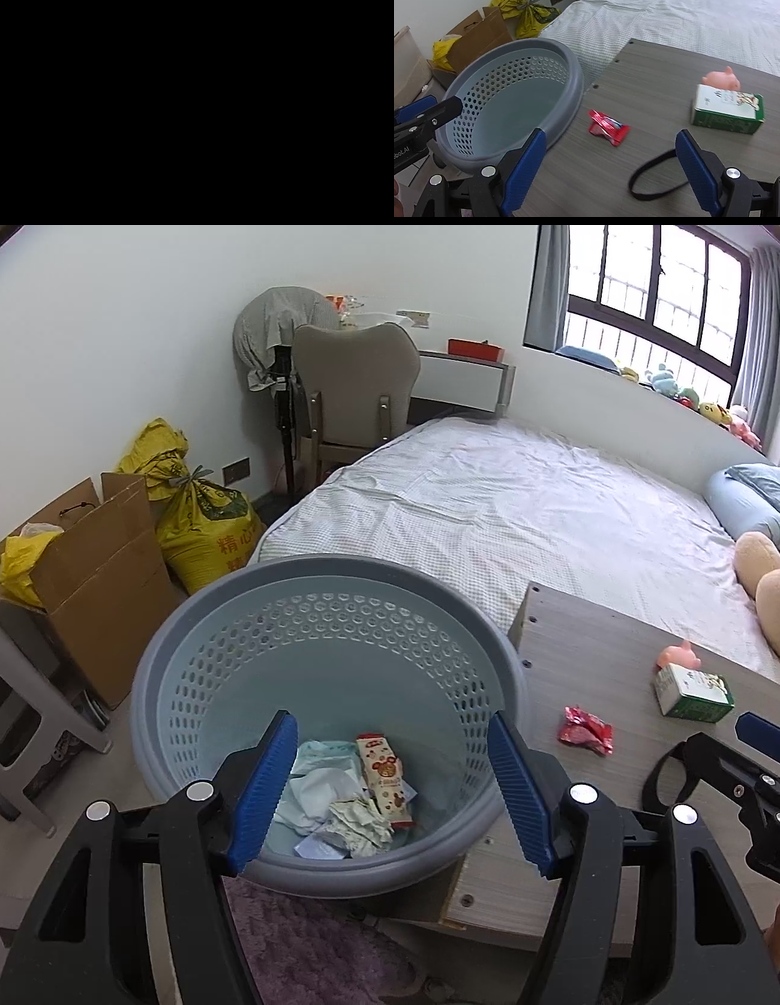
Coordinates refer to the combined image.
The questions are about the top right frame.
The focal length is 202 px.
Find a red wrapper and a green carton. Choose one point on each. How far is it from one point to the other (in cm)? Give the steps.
Red wrapper: at (607, 124), depth ~ 21.3 cm
Green carton: at (726, 113), depth ~ 17.7 cm
Gap in the image plane ~ 11.9 cm
Depth gap = 21.3 - 17.7 = 3.6 cm
Distance = sqrt(gap in the image plane**2 + depth gap**2) = sqrt(11.9**2 + 3.6**2) = 12.4 cm
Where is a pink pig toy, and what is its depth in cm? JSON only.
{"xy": [723, 79], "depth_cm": 20.9}
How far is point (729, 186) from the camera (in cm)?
6.4
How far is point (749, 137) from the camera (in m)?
0.178
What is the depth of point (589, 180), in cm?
18.5
